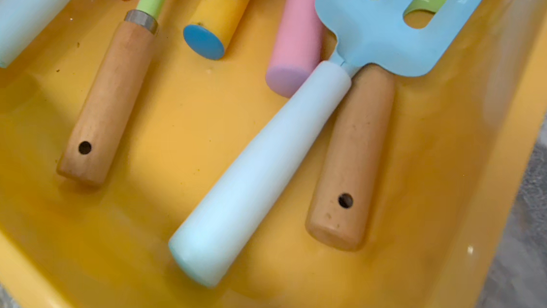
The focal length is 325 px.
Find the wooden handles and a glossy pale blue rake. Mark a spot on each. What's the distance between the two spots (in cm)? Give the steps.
Wooden handles: at (112, 102), depth ≈ 14.9 cm
Glossy pale blue rake: at (378, 31), depth ≈ 14.2 cm
Gap across the image ≈ 12.3 cm
Depth gap = 14.9 - 14.2 = 0.7 cm
Distance = sqrt(gap across the image^2 + depth gap^2) = sqrt(12.3^2 + 0.7^2) = 12.3 cm
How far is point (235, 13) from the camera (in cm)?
17.3
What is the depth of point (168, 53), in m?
0.184
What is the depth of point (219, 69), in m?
0.177
